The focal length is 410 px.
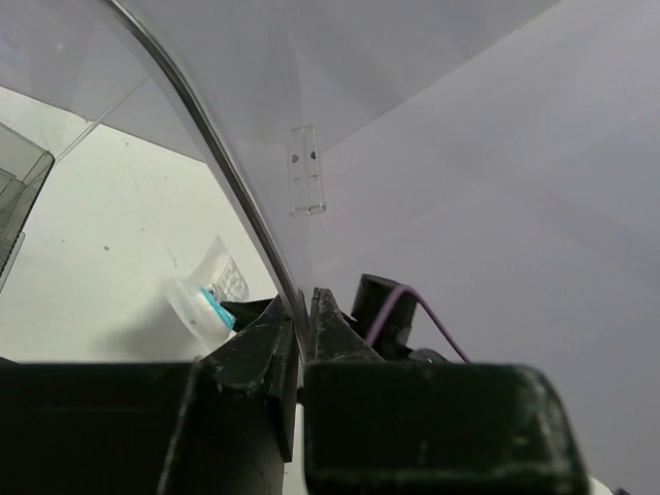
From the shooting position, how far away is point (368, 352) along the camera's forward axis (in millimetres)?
87

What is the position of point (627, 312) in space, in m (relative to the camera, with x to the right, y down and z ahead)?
(0.468, 0.094, 0.613)

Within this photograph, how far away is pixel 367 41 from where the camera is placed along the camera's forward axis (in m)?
0.65

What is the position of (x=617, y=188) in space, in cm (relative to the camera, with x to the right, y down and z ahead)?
(47.2, -10.1, 64.0)

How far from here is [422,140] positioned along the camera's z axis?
82.0 cm

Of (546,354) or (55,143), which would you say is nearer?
(55,143)

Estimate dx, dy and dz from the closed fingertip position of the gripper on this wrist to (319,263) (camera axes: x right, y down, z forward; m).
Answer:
(-0.001, 0.010, 0.760)

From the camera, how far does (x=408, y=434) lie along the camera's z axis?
30 millimetres

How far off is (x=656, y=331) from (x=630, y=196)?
20.9 cm

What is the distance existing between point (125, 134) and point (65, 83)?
0.13 meters

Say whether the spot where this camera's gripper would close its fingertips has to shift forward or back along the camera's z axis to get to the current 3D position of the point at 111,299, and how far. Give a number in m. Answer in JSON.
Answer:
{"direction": "forward", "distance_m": 0.369}

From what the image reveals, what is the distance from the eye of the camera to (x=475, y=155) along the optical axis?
76.3 cm

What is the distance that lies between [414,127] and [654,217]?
43.7cm

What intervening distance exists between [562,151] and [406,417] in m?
0.79

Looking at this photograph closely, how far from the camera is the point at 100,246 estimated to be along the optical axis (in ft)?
1.76

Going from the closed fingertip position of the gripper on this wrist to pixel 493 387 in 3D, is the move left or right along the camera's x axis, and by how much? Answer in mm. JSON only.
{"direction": "right", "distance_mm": 19}

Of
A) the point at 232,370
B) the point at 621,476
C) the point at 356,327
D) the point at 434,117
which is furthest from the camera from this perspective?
the point at 434,117

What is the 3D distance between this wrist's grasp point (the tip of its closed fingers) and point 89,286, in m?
0.45

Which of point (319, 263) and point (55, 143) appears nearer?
point (55, 143)

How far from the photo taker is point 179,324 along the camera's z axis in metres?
0.59

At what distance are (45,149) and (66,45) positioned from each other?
13.3 cm

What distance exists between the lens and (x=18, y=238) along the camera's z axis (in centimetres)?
45.2

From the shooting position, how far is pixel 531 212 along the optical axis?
2.306ft

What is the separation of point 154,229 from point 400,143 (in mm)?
512

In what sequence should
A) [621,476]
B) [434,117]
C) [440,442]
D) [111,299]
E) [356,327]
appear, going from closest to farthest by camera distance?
[440,442], [356,327], [111,299], [621,476], [434,117]

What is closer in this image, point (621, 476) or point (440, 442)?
point (440, 442)

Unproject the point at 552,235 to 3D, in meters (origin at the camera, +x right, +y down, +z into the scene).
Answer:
(0.390, -0.027, 0.681)
